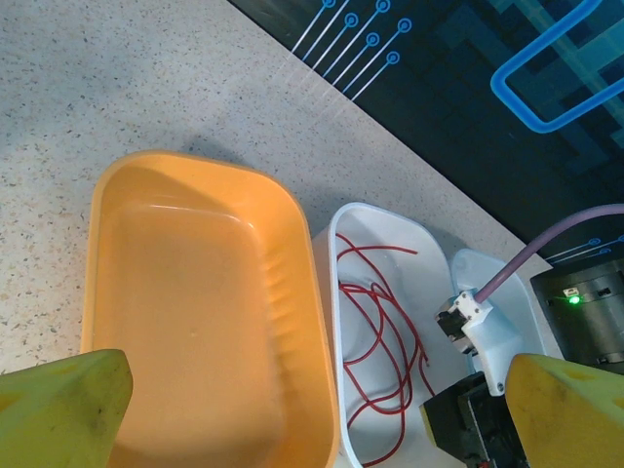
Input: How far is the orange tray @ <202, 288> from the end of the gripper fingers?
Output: 9.5 in.
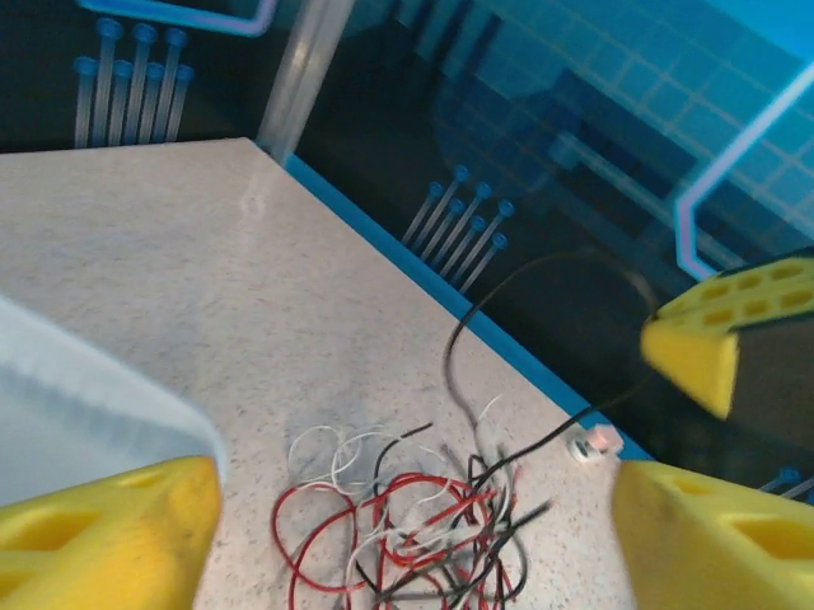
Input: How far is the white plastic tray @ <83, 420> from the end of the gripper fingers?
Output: 12.0 in.
